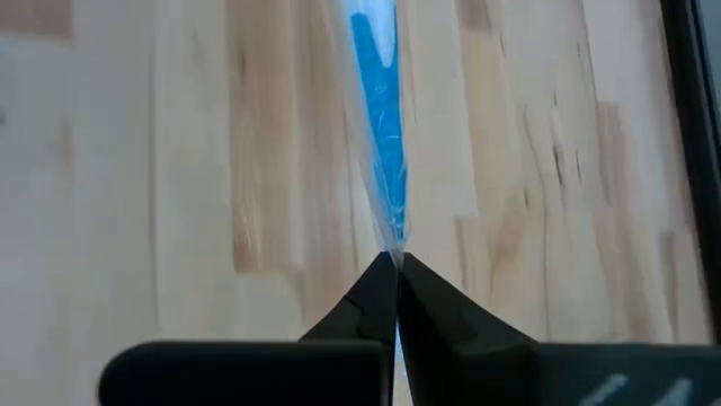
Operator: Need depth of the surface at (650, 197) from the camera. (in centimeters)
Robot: 32.1
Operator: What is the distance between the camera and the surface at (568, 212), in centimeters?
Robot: 29.6
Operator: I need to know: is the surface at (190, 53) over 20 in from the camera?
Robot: no
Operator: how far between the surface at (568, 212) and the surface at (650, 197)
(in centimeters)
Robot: 9.2
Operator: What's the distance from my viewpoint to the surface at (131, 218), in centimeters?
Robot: 21.3
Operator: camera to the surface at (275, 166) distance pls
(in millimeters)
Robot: 239
